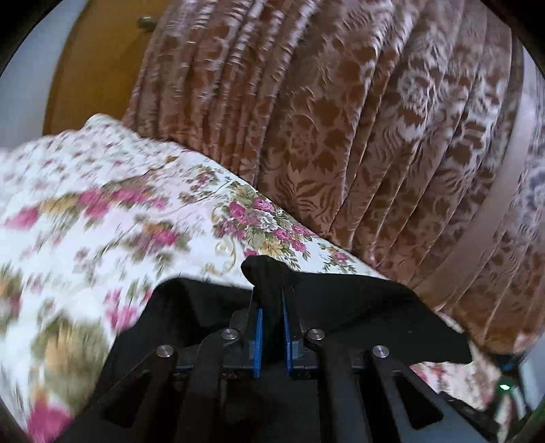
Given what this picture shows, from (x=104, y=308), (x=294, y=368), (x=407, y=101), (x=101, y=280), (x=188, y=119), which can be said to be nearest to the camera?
(x=294, y=368)

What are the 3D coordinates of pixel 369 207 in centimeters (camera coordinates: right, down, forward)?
(23.7, -7.3, 46.4)

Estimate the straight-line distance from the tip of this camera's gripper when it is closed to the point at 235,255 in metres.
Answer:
0.186

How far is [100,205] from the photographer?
23.0 cm

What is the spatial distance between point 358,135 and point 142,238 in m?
0.435

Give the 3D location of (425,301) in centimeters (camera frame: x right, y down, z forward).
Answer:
(47.5, 19.9, 49.3)

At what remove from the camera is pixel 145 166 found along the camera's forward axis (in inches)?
14.69

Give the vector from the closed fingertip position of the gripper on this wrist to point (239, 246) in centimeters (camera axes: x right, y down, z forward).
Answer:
(-4.9, -1.9, 19.7)

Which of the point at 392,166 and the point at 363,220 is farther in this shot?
the point at 363,220

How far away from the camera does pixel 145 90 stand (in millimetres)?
398

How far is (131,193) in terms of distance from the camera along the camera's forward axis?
0.938 feet

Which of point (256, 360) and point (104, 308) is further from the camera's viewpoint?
point (104, 308)

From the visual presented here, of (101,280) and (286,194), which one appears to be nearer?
(101,280)

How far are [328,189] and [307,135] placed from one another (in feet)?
0.427

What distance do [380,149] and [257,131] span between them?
278mm

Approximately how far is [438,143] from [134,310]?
62.1 cm

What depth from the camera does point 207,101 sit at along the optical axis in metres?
0.399

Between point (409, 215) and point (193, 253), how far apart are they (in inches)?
19.17

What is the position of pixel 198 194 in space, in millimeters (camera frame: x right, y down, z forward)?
(-142, -83, 385)

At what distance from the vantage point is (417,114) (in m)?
0.305

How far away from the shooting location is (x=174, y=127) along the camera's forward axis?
45.3 centimetres

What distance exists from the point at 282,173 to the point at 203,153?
21.3 cm

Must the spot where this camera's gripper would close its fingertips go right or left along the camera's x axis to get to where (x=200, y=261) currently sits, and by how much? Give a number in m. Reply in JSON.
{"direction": "left", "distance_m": 0.094}

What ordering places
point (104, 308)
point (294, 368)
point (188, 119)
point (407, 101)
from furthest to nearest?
1. point (188, 119)
2. point (407, 101)
3. point (104, 308)
4. point (294, 368)

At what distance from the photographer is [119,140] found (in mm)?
396

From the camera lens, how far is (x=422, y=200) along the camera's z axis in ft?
1.380

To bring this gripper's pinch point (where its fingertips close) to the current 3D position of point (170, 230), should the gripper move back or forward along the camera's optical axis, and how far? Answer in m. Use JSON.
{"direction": "forward", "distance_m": 0.151}
